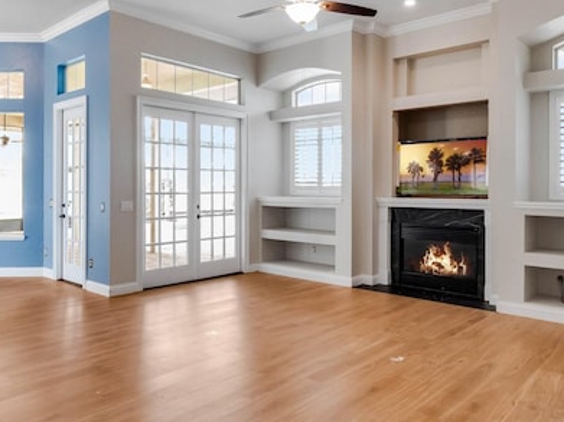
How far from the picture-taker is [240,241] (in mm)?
7262

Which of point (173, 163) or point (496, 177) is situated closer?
point (496, 177)

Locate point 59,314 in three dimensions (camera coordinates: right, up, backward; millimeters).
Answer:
(-2276, -1057, -4896)

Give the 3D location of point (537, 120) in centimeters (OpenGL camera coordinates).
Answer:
(278, 100, -538)

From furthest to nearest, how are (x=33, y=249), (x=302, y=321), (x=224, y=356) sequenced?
(x=33, y=249), (x=302, y=321), (x=224, y=356)

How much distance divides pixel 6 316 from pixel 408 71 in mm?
5672

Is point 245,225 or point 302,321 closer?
point 302,321

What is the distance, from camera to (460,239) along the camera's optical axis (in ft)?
19.2

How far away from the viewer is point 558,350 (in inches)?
160

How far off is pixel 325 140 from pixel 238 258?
2.18 m

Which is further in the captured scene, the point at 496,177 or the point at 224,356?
the point at 496,177

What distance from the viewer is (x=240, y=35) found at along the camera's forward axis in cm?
673

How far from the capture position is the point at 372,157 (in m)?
6.50

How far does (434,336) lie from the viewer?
4.38 meters

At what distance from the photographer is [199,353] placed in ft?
12.5

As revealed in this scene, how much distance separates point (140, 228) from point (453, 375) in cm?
393

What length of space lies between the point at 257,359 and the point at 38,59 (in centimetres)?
561

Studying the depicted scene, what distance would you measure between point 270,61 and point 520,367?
17.2ft

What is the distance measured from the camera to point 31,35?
6.64 metres

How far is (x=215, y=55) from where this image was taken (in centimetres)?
674

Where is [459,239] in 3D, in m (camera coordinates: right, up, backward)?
(2.09, -0.33, -5.87)

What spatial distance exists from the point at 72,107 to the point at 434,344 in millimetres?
5197

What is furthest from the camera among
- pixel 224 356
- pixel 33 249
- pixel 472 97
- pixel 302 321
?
pixel 33 249
